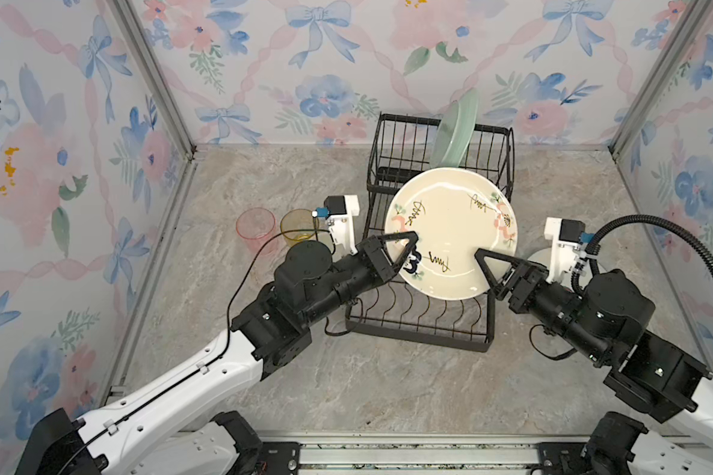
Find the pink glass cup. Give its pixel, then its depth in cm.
(250, 222), 96.6 cm
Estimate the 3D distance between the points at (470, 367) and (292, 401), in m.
0.340
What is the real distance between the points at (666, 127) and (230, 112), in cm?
109.0
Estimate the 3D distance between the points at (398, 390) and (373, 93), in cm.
68.9
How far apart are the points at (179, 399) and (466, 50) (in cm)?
89.7
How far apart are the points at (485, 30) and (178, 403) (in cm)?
91.8
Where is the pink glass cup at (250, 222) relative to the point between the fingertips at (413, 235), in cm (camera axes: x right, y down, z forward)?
-32.9, -0.2, 27.5
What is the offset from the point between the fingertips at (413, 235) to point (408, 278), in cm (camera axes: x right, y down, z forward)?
-1.0, 6.0, -3.1
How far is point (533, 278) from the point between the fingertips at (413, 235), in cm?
18.7
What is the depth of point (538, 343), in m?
0.893
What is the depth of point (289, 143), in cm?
125.8
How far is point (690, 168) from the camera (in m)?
0.995
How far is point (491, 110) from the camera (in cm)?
118.0
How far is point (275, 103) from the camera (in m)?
1.154
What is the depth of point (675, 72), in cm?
103.7
